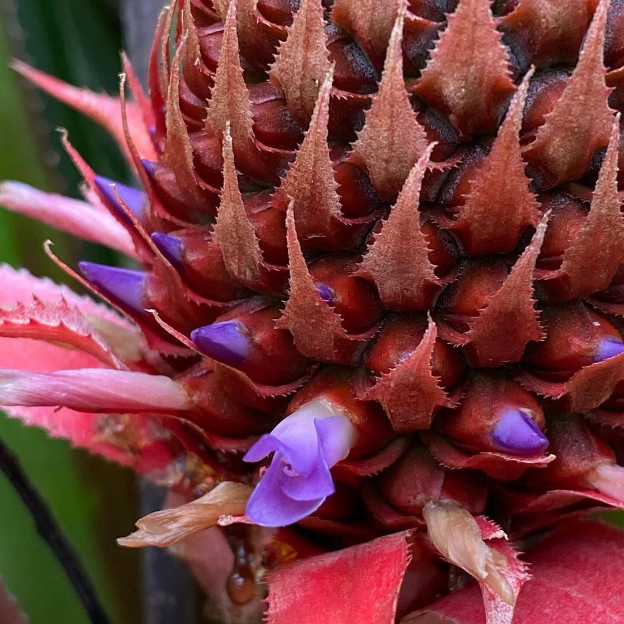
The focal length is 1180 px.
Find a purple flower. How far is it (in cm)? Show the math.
Location: (298, 463)
Endpoints: (262, 524), (333, 407)
Apparent size = √((333 − 262)² + (524 − 407)²) = 137 px
Physical size ≈ 2.1 cm
Depth = focal length × physical size / apparent size = 1180 × 2.1 / 137 = 18.1 cm
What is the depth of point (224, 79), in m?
0.200
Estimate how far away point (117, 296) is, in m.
0.227
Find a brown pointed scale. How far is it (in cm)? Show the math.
Location: (390, 126)
Endpoints: (385, 200), (402, 10)
Apparent size = √((402 − 385)² + (200 − 10)²) = 191 px
Physical size ≈ 3.1 cm
Depth = focal length × physical size / apparent size = 1180 × 3.1 / 191 = 19.2 cm
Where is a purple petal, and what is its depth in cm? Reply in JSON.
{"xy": [277, 501], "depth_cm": 18.2}
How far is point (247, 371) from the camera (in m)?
0.206
